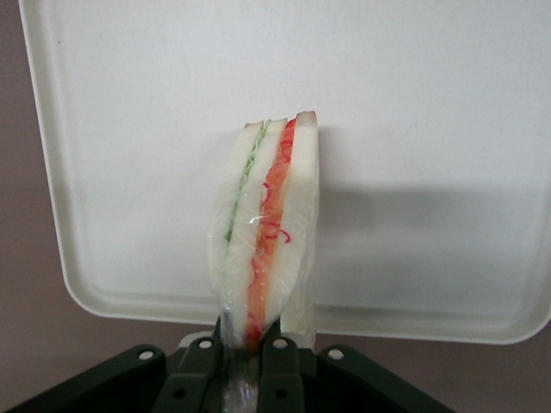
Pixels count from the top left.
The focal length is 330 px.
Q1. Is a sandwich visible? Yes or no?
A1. Yes.

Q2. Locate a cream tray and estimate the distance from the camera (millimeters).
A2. column 430, row 129, 230 mm

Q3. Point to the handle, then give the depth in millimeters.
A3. Can't see any handle.

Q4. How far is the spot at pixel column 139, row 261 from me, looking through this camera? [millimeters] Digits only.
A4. 279

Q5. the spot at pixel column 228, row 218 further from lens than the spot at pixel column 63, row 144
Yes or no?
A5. No.

